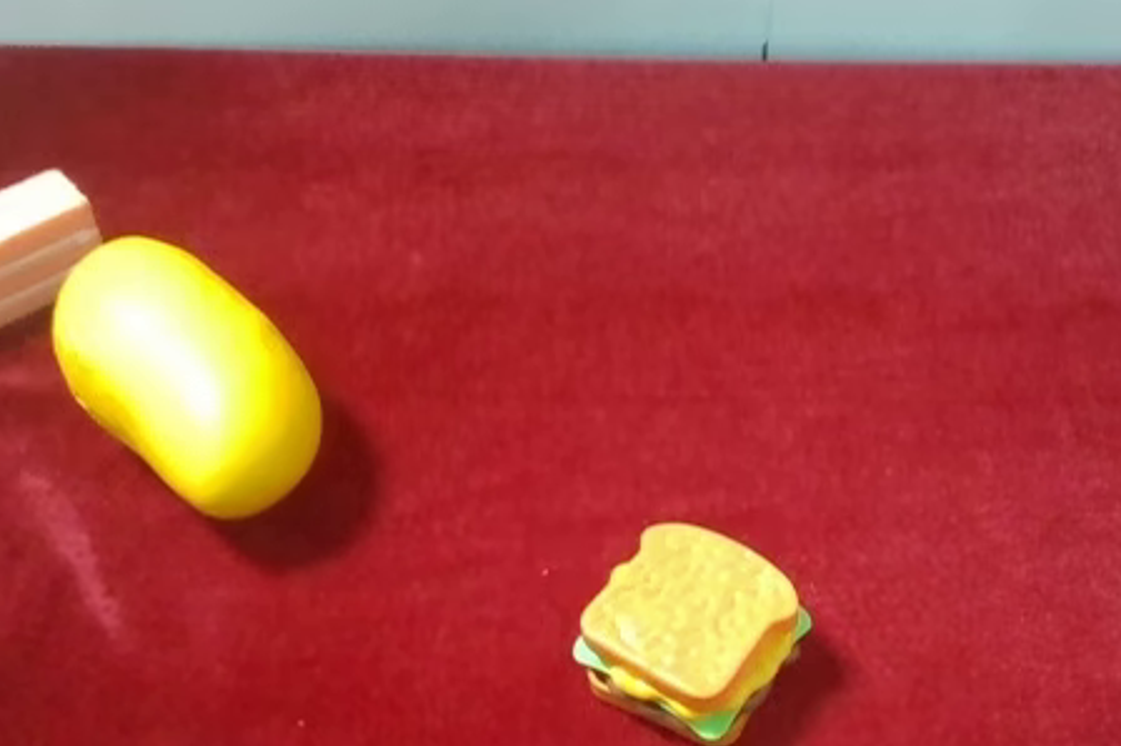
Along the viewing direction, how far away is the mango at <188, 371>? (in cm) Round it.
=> 46 centimetres
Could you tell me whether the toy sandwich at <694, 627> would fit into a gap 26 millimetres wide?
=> No
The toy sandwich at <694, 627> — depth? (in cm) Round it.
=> 43 centimetres
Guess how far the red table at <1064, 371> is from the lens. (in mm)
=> 531 millimetres
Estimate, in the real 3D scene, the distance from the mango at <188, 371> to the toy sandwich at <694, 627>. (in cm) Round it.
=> 17 centimetres
